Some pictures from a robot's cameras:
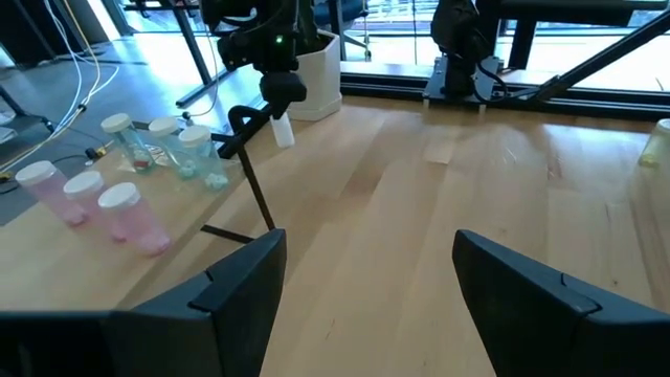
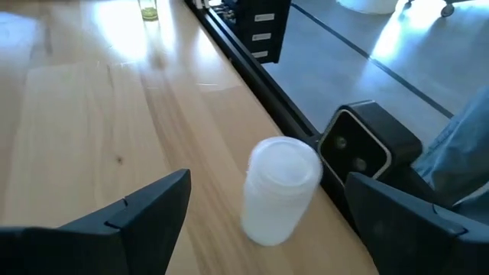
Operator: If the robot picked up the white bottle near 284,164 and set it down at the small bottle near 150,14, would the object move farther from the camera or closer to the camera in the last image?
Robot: farther
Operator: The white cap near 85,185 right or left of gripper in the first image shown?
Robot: left
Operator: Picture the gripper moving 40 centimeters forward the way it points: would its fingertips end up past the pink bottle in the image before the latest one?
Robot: yes
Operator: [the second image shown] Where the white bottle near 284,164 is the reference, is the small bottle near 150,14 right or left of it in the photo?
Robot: left
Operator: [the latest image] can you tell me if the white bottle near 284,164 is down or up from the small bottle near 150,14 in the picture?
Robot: down
